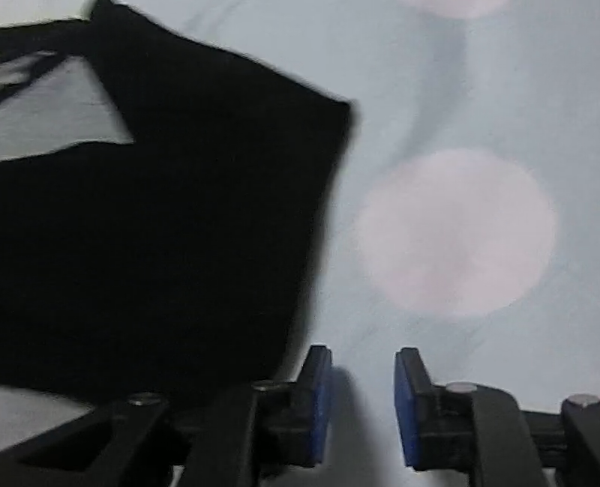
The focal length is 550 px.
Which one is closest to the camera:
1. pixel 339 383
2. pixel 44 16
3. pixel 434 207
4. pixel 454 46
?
pixel 339 383

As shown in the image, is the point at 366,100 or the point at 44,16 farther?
the point at 44,16

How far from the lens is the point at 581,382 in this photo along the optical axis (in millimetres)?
176

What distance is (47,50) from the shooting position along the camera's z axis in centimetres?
26.8

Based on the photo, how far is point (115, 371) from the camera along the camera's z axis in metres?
0.189

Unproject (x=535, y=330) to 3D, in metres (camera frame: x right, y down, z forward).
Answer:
(0.083, 0.031, 0.186)

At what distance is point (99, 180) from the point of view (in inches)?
8.83

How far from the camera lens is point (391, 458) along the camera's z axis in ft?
0.573

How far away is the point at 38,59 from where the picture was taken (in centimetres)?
26.7

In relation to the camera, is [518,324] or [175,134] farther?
[175,134]

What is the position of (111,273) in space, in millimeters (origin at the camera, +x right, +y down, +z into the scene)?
(-71, 11, 204)

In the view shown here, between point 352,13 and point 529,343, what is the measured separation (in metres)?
0.180

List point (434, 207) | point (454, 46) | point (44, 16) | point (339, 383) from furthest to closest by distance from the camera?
point (44, 16)
point (454, 46)
point (434, 207)
point (339, 383)

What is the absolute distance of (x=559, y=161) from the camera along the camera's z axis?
0.704 feet

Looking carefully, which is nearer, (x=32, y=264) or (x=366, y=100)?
(x=32, y=264)

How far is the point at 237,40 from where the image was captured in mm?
265

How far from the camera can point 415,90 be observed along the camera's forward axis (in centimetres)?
23.9

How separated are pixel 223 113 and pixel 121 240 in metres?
0.069

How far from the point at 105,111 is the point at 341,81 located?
109 mm

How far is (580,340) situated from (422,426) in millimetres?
118

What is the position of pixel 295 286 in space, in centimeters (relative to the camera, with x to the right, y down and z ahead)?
(-0.2, 1.5, 19.9)

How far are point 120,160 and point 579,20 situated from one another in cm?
23.5

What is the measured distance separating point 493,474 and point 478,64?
0.216 m
